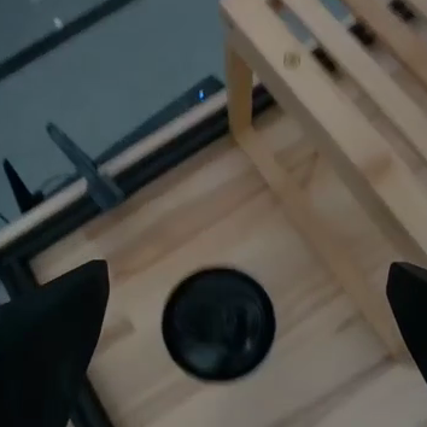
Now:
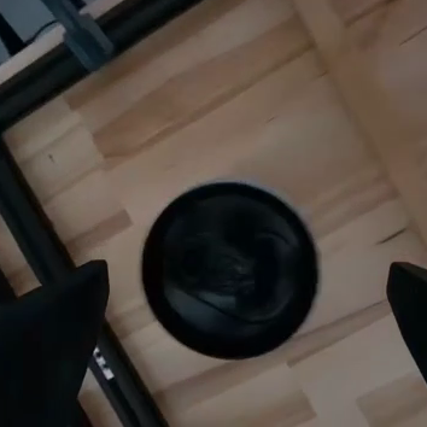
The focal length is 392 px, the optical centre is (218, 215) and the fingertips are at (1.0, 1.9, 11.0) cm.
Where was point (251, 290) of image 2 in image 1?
[233, 341]
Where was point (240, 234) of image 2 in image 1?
[226, 296]
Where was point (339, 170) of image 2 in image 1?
[298, 274]
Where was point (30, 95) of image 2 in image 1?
[56, 231]
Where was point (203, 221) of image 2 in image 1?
[201, 293]
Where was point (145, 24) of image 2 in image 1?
[146, 177]
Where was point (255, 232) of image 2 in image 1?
[235, 295]
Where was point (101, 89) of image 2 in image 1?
[112, 225]
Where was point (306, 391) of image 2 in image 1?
out of view
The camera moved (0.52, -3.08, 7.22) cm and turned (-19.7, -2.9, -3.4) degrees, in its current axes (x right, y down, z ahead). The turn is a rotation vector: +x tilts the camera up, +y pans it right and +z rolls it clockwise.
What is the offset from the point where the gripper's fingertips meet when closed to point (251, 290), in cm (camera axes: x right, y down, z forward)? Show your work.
Match in image 1: (233, 341)
Lens distortion: small
Without the rotation = (233, 341) rotated by (19.7, 2.9, 3.4) degrees = (249, 204)
Shift in y = 204 - 290 = -86 px
Pixels from centre = 204 - 215 = -11 px
Depth = (focal length * move down - pixels from centre * move ahead) / shift = (392 * (-3.08) - (-11) * 7.22) / (-86) = (-1207.36 - (-79.42)) / (-86) = -1127.94 / (-86) = 13.1 cm
Right of the camera = (x - centre x) * depth / focal length = (251 - 218) * 13.1 / 392 = 1.1 cm
Down from the camera = (y - centre y) * depth / focal length = (290 - 215) * 13.1 / 392 = 2.5 cm
Offset = (right, down, depth) - fingertips = (1.1, 2.5, 13.1) - (1.0, 1.9, 11.0) = (0.1, 0.6, 2.1) cm
Between the fingers? no
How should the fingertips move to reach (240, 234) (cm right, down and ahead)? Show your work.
Match in image 1: (226, 296)
Lens distortion: small
Without the rotation = (226, 296) rotated by (19.7, 2.9, 3.4) degrees = (245, 161)
Shift in y = 161 - 234 = -73 px
Pixels from centre = 161 - 215 = -54 px
Depth = (focal length * move down - pixels from centre * move ahead) / shift = (392 * (-3.08) - (-54) * 7.22) / (-73) = (-1207.36 - (-389.88)) / (-73) = -817.48 / (-73) = 11.2 cm
Right of the camera = (x - centre x) * depth / focal length = (240 - 218) * 11.2 / 392 = 0.6 cm
Down from the camera = (y - centre y) * depth / focal length = (234 - 215) * 11.2 / 392 = 0.5 cm
Offset = (right, down, depth) - fingertips = (0.6, 0.5, 11.2) - (1.0, 1.9, 11.0) = (-0.4, -1.4, 0.2) cm
Between the fingers? maybe
